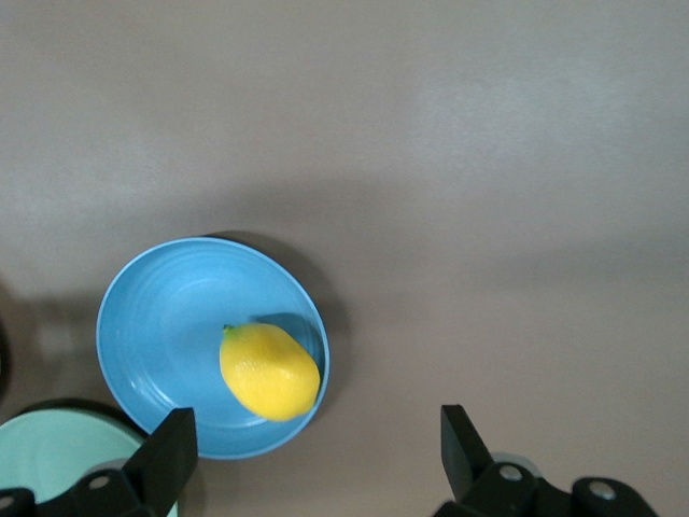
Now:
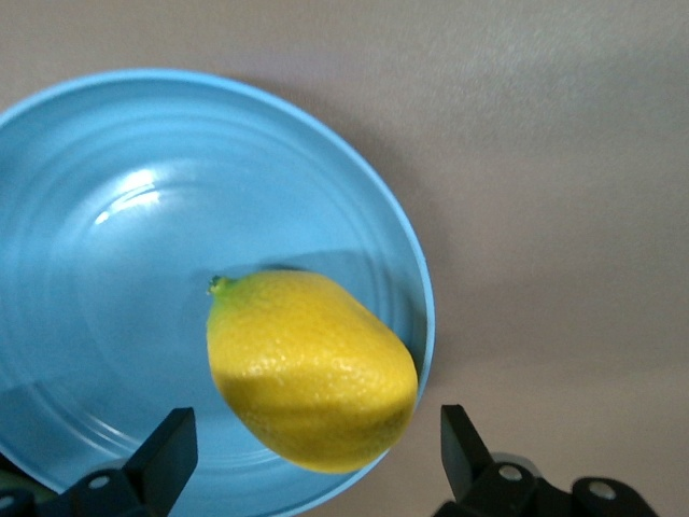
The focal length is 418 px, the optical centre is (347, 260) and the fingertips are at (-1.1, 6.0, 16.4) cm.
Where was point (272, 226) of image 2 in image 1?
[255, 300]
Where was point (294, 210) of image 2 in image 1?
[265, 293]
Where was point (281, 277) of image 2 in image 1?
[253, 326]
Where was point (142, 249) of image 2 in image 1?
[193, 309]
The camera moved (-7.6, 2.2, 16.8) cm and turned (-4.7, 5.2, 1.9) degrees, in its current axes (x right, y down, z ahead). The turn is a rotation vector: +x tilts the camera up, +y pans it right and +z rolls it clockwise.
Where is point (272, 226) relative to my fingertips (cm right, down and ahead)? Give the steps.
In image 1: (255, 300)
Lens distortion: small
With the camera's turn undone = (255, 300) rotated by (4.7, -5.2, -1.9) degrees = (216, 270)
Shift in x = 216 - 272 = -56 px
Pixels from centre = 216 - 347 = -131 px
Depth = (focal length * move right - pixels from centre * move ahead) / shift = (418 * (-7.6) - (-131) * 16.8) / (-56) = (-3176.8 - (-2200.8)) / (-56) = -976 / (-56) = 17.4 cm
Right of the camera = (x - centre x) * depth / focal length = (272 - 347) * 17.4 / 418 = -3.1 cm
Down from the camera = (y - centre y) * depth / focal length = (226 - 260) * 17.4 / 418 = -1.4 cm
From the fingertips = (right, down, depth) - fingertips = (-3.1, -1.4, 17.4) - (-1.1, 6.0, 16.4) = (-2.0, -7.4, 1.0) cm
Between the fingers? no
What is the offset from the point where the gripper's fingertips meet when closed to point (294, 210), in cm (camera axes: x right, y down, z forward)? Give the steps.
In image 1: (265, 293)
Lens distortion: small
With the camera's turn undone = (265, 293) rotated by (4.7, -5.2, -1.9) degrees = (226, 262)
Shift in x = 226 - 294 = -68 px
Pixels from centre = 226 - 347 = -121 px
Depth = (focal length * move right - pixels from centre * move ahead) / shift = (418 * (-7.6) - (-121) * 16.8) / (-68) = (-3176.8 - (-2032.8)) / (-68) = -1144 / (-68) = 16.8 cm
Right of the camera = (x - centre x) * depth / focal length = (294 - 347) * 16.8 / 418 = -2.1 cm
Down from the camera = (y - centre y) * depth / focal length = (210 - 260) * 16.8 / 418 = -2.0 cm
From the fingertips = (right, down, depth) - fingertips = (-2.1, -2.0, 16.8) - (-1.1, 6.0, 16.4) = (-1.0, -8.0, 0.4) cm
Between the fingers? no
